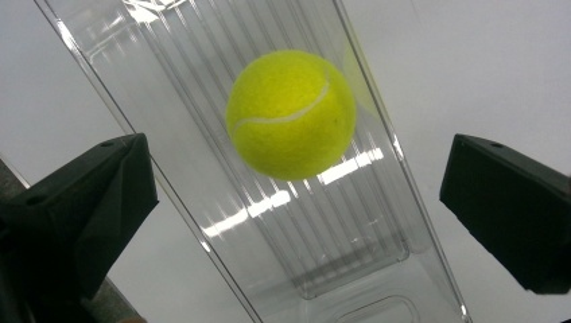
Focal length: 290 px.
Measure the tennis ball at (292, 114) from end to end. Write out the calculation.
Physical span ≈ 6.0 cm
Edge pixels: (229, 99), (353, 130)
Span in pixels = √((353 - 229)² + (130 - 99)²) = 128 px
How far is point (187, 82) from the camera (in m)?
0.184
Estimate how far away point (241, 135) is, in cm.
13.4
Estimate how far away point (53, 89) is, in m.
0.184
